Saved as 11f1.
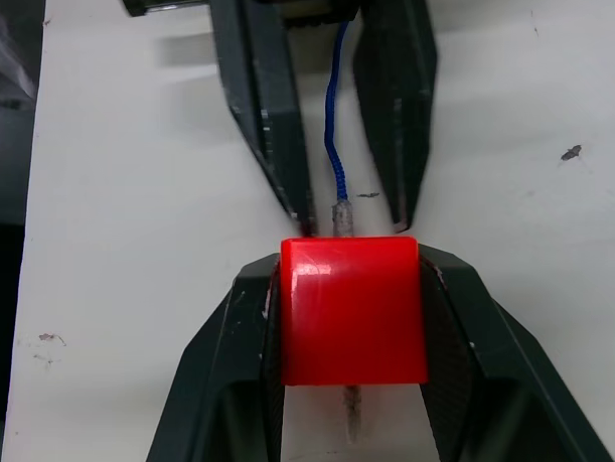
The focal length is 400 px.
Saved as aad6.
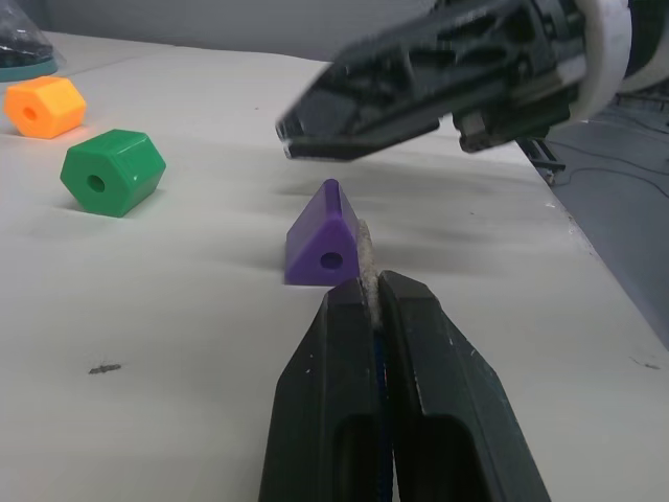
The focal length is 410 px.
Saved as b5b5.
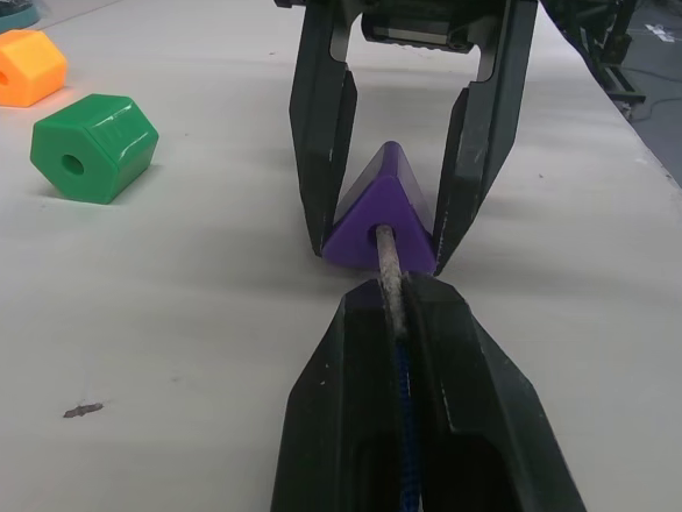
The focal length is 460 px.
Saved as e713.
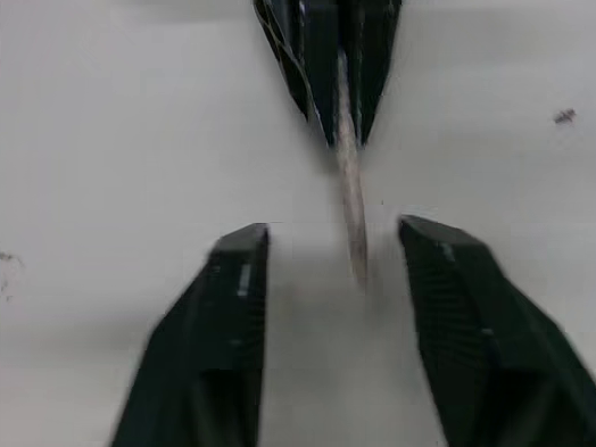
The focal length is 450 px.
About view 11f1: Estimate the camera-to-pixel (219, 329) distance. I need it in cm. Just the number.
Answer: 6.6
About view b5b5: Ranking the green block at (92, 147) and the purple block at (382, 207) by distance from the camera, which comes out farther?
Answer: green block
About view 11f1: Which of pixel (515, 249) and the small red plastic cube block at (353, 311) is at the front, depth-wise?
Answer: small red plastic cube block at (353, 311)
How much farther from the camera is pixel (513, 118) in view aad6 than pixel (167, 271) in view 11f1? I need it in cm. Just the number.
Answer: 2.4
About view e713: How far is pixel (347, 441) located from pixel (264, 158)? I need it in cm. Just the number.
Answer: 6.9
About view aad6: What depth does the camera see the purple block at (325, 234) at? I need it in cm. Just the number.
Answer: 13.5
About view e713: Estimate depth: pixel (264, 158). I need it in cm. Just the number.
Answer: 11.7
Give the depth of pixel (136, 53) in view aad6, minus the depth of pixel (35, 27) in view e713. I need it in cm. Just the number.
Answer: 36.4
